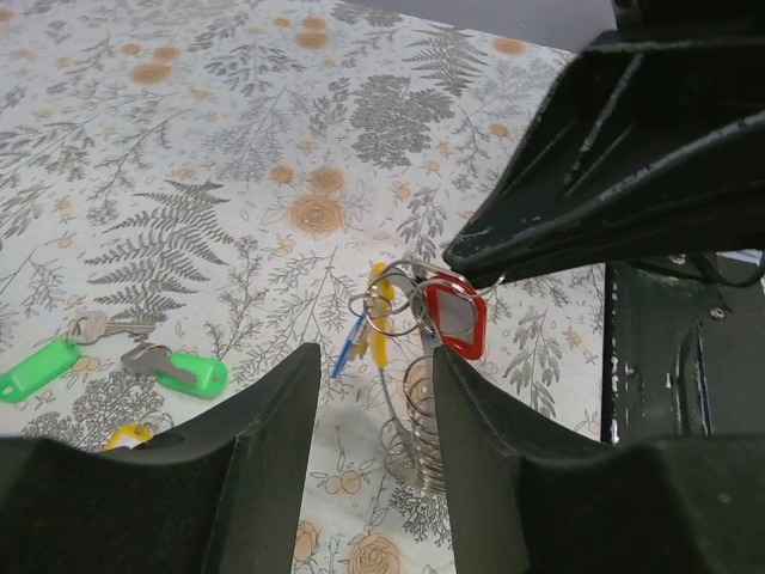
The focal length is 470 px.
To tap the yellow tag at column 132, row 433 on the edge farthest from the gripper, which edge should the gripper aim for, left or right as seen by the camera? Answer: Left
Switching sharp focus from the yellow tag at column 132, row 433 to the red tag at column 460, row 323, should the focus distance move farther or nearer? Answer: Nearer
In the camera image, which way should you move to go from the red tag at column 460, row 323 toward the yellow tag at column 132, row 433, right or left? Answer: Left
